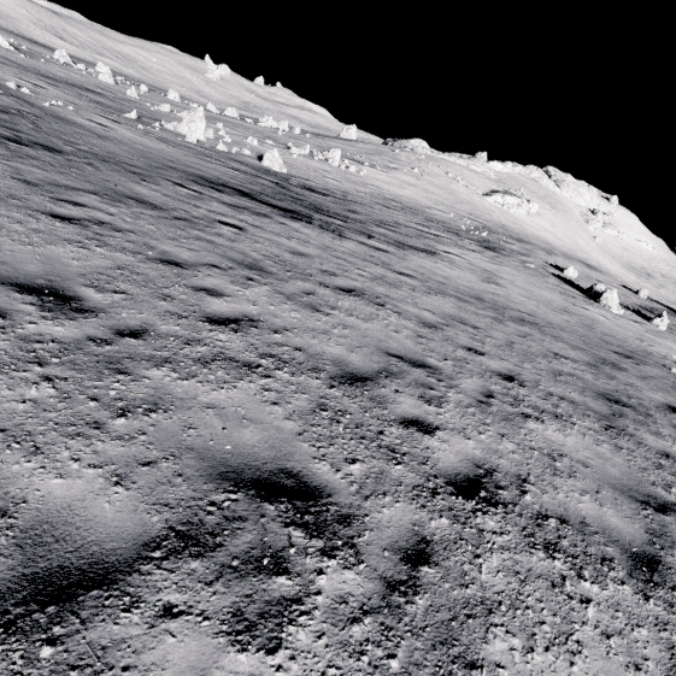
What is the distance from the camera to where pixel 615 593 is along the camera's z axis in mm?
3917

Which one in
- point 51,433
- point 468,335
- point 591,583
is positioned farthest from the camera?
point 468,335

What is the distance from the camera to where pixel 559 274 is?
3079 cm

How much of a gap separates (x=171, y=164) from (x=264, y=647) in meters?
17.0

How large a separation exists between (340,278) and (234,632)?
27.3ft

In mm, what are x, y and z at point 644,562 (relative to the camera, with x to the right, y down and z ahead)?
(3584, 2620, 4492)

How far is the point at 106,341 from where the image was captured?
4547 millimetres

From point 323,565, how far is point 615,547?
3746 mm

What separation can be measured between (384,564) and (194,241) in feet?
25.0

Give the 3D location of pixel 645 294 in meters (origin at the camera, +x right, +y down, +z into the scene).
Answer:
(29.71, -4.23, 37.27)

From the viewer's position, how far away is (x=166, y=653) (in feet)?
7.43

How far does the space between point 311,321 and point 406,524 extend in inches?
163

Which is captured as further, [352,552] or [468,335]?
[468,335]

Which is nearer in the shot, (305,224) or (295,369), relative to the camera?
(295,369)

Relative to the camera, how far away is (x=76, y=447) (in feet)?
10.5

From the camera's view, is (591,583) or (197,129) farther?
(197,129)

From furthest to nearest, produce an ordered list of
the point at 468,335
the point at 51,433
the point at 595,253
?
the point at 595,253 > the point at 468,335 > the point at 51,433

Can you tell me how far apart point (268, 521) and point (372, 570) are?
0.96m

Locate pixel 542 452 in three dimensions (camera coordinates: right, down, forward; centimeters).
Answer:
(312, 174, 586)

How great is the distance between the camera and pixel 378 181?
40170 mm

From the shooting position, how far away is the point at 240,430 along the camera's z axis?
13.3 ft

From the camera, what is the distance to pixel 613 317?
898 inches

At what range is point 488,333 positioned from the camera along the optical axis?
10503 mm
